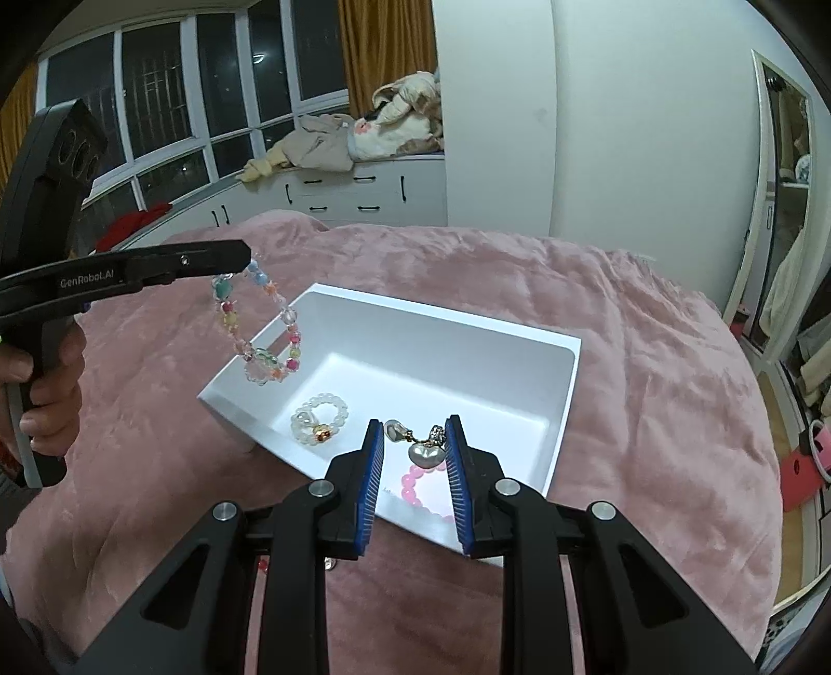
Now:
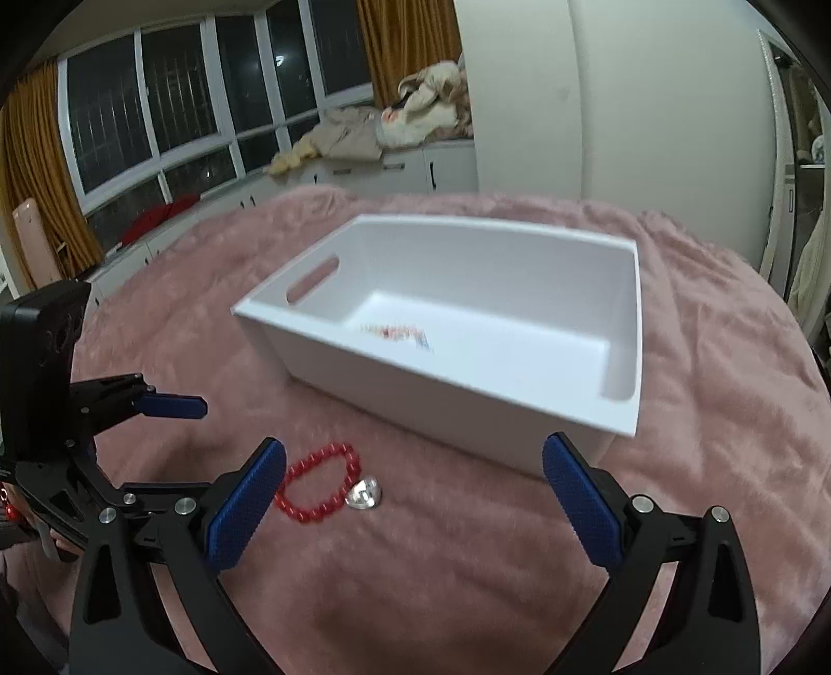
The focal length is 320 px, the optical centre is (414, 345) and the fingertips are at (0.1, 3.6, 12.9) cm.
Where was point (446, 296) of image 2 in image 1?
[397, 368]
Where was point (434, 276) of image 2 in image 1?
[385, 350]
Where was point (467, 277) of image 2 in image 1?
[415, 355]
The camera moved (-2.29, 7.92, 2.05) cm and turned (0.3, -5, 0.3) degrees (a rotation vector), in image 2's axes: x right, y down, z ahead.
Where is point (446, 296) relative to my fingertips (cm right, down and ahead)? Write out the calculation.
In image 1: (397, 368)
Lens distortion: small
Without the rotation = (397, 368) rotated by (-0.3, 5, -0.3) degrees = (425, 370)
Disparity in y = 370 - 296 = 74 px
Pixels from centre = 370 - 345 = 25 px
Depth = (focal length · move down - pixels from centre · move ahead) / disparity = (320 · 7.92 - 25 · 2.05) / 74 = (2534.4 - 51.25) / 74 = 2483.15 / 74 = 33.6 cm
Right of the camera = (x - centre x) · depth / focal length = (446 - 414) · 33.6 / 320 = 3.4 cm
Down from the camera = (y - centre y) · depth / focal length = (296 - 345) · 33.6 / 320 = -5.1 cm
Offset = (right, down, depth) - fingertips = (3.4, -5.1, 33.6) - (0.1, 3.6, 12.9) = (3.3, -8.7, 20.7) cm
Between the fingers? no
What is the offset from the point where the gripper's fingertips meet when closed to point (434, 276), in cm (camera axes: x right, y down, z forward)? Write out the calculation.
In image 1: (385, 350)
Lens distortion: small
Without the rotation = (385, 350) rotated by (-0.3, 5, -0.3) degrees = (413, 352)
Disparity in y = 352 - 276 = 76 px
Pixels from centre = 352 - 345 = 7 px
Depth = (focal length · move down - pixels from centre · move ahead) / disparity = (320 · 7.92 - 7 · 2.05) / 76 = (2534.4 - 14.35) / 76 = 2520.05 / 76 = 33.2 cm
Right of the camera = (x - centre x) · depth / focal length = (434 - 414) · 33.2 / 320 = 2.1 cm
Down from the camera = (y - centre y) · depth / focal length = (276 - 345) · 33.2 / 320 = -7.2 cm
Offset = (right, down, depth) - fingertips = (2.1, -7.2, 33.2) - (0.1, 3.6, 12.9) = (2.0, -10.8, 20.3) cm
Between the fingers? no
